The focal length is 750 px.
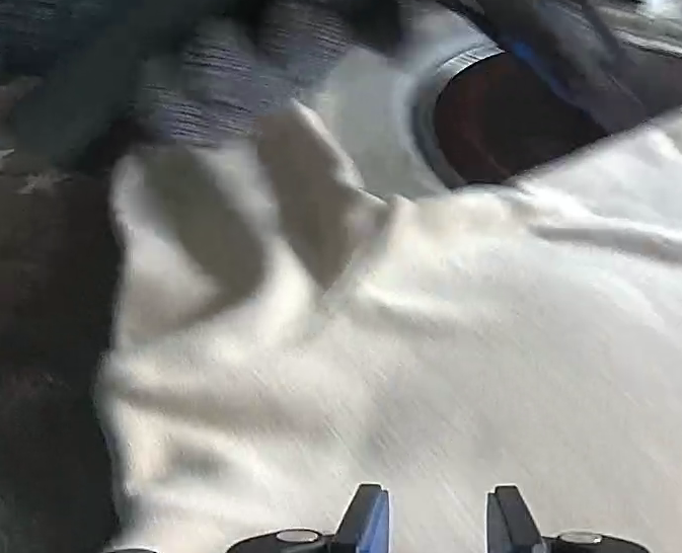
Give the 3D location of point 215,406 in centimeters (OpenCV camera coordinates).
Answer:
(-3.5, 3.5, 20.3)

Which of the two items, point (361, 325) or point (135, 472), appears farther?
point (361, 325)

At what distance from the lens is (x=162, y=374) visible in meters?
0.210

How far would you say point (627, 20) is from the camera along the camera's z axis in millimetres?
465

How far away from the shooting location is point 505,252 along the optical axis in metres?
0.255

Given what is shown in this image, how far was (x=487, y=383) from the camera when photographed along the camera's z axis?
8.32 inches

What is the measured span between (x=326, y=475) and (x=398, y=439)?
0.022 metres

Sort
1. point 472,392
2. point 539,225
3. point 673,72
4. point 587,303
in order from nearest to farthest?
point 472,392 → point 587,303 → point 539,225 → point 673,72

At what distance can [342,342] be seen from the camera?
219 mm

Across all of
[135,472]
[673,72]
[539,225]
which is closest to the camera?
[135,472]

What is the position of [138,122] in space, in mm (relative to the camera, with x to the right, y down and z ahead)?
(-57, -43, 201)

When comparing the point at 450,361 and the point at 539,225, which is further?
the point at 539,225

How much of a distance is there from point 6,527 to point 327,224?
0.515ft

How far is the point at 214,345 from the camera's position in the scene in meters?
0.217

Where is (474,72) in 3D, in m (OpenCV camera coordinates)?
(0.071, -0.112, 0.396)

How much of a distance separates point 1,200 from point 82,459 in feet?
0.496

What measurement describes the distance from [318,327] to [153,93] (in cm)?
8.4

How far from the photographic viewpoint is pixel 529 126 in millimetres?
352

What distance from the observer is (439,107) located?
14.25 inches

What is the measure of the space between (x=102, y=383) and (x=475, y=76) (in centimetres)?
26.6

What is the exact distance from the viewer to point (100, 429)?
0.687 ft

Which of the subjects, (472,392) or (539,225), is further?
(539,225)

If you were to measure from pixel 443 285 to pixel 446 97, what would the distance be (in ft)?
0.531
